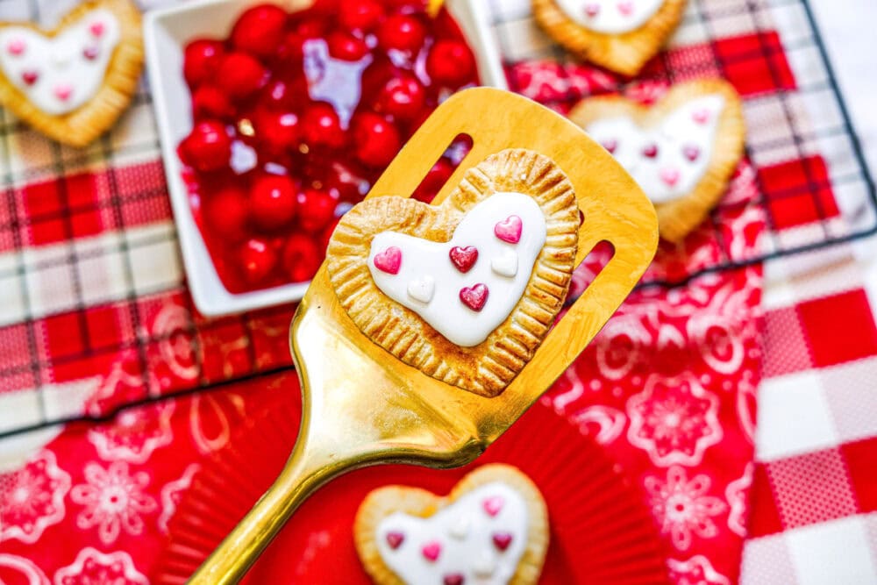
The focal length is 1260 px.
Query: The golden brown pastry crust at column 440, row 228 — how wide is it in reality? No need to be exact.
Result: approx. 77 mm
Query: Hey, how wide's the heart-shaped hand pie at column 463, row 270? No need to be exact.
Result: approx. 76 mm
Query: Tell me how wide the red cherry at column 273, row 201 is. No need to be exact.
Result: approx. 20 mm
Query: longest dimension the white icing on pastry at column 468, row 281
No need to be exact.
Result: approx. 52 mm
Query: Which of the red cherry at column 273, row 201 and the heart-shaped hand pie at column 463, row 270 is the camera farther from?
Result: the red cherry
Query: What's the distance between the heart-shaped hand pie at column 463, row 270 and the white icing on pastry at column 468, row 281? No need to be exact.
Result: approx. 4 mm
